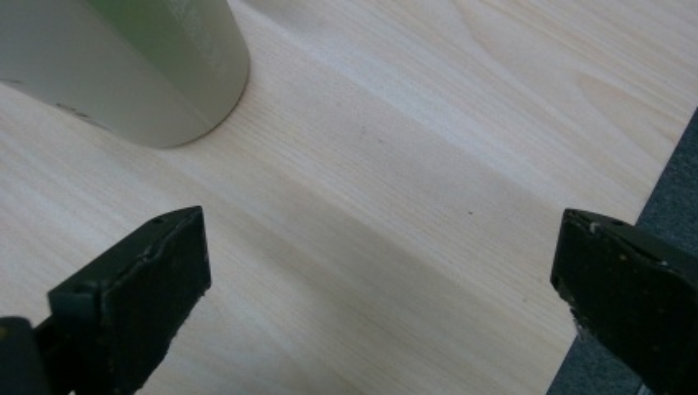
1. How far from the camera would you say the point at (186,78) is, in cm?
12.5 cm
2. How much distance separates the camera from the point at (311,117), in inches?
6.7 in
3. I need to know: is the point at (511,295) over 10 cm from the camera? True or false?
true
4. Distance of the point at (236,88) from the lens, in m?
0.159 m
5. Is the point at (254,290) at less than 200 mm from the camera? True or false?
true
